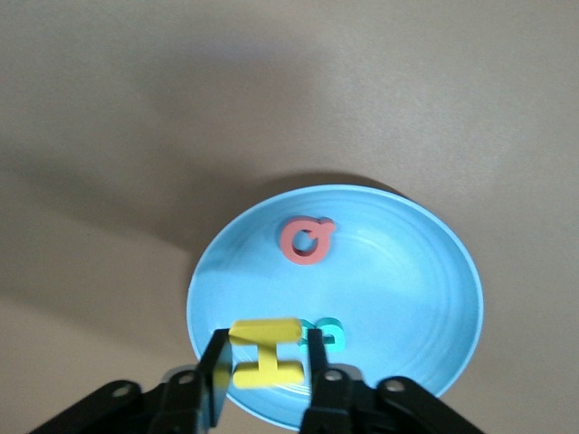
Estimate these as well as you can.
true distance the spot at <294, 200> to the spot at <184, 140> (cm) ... 8.0
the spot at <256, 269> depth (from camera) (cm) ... 24.4
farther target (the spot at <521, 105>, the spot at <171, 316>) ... spot at <171, 316>
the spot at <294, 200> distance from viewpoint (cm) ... 21.1
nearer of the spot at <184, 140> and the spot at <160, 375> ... spot at <184, 140>
